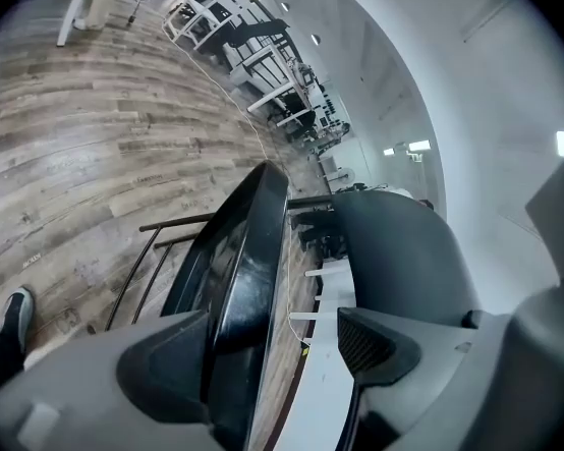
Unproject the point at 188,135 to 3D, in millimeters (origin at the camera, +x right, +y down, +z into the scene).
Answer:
(-660, -661, 923)

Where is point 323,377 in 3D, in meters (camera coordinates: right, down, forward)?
(0.458, 1.576, 1.155)

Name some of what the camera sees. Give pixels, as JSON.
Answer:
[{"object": "shoe", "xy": [15, 320]}, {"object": "seat panel", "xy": [245, 275]}]

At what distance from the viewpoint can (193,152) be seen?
0.943 metres

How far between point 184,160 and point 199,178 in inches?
6.06

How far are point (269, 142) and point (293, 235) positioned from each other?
1509 mm

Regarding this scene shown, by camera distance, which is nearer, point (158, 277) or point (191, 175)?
point (158, 277)

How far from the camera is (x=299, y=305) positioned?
1752 millimetres

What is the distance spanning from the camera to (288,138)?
3370 millimetres

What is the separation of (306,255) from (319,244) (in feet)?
2.223

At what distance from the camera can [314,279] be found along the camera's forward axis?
243.0 cm

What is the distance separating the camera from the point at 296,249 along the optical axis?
2104mm

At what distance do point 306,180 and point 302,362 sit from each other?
3.696 metres

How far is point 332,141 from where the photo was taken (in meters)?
4.405

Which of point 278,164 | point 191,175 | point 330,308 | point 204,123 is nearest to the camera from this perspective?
point 191,175

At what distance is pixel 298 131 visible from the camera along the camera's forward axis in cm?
328.8

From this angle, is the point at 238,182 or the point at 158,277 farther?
the point at 238,182

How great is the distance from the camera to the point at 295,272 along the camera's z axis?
188.0 cm
